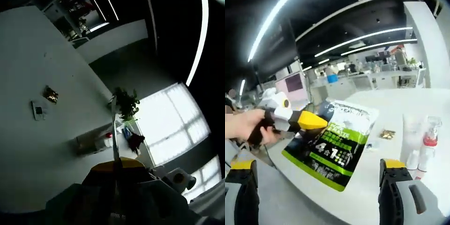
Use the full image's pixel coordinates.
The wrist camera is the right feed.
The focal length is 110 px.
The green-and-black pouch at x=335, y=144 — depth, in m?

0.160 m

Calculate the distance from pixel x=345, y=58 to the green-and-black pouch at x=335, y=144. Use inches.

209.2 in

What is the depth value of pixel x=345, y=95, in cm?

287.6 cm

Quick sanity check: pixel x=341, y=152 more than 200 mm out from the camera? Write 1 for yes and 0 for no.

0

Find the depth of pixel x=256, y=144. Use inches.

7.3 in

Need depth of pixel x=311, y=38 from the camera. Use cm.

326.2 cm

